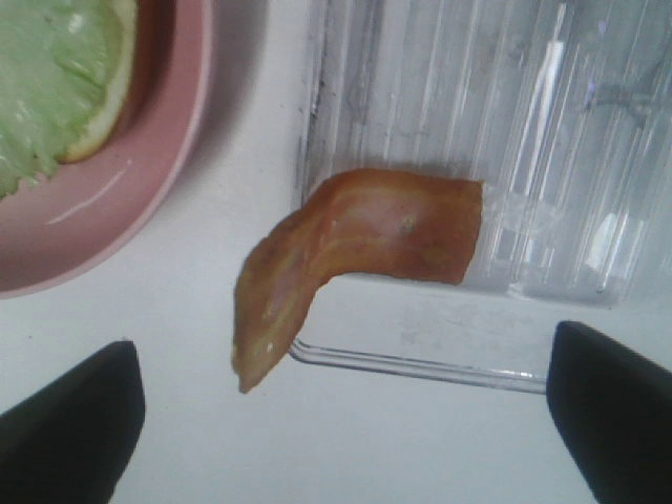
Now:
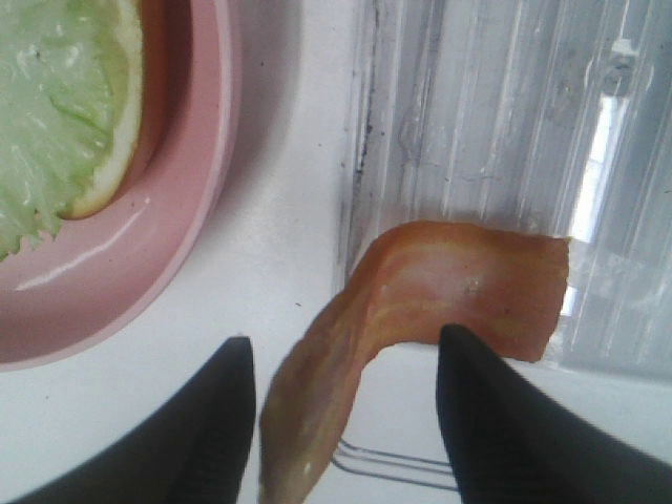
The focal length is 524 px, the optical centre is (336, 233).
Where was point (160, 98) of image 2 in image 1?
[146, 60]
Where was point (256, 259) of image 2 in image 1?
[227, 205]
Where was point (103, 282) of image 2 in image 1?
[91, 224]
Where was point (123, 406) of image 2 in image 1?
[106, 341]
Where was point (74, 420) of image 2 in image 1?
[59, 355]
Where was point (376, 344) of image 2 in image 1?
[328, 272]
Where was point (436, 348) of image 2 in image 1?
[379, 277]
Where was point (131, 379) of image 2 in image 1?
[114, 315]
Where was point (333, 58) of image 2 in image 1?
[293, 31]
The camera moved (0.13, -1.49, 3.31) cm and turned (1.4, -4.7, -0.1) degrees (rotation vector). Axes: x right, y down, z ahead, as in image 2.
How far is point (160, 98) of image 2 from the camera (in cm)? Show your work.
Same point in image 1: (146, 60)
Lens distortion: small
With the camera's turn undone = (146, 60) rotated by (-1.4, 4.7, 0.1) degrees = (195, 78)
Parallax in x = 195 - 160 = 35 px
Pixels from centre = 195 - 336 = -141 px
Depth = (focal length * move right - pixels from centre * move ahead) / parallax = (524 * 0.13 - (-141) * 3.31) / 35 = (68.12 - (-466.71)) / 35 = 534.83 / 35 = 15.3 cm
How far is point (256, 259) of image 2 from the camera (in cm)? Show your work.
Same point in image 1: (227, 205)
Lens distortion: small
With the camera's turn undone = (227, 205) rotated by (-1.4, 4.7, 0.1) degrees = (271, 218)
Parallax in y = 218 - 259 = -41 px
Pixels from centre = 218 - 233 = -15 px
Depth = (focal length * move down - pixels from centre * move ahead) / parallax = (524 * (-1.49) - (-15) * 3.31) / (-41) = (-780.76 - (-49.65)) / (-41) = -731.11 / (-41) = 17.8 cm
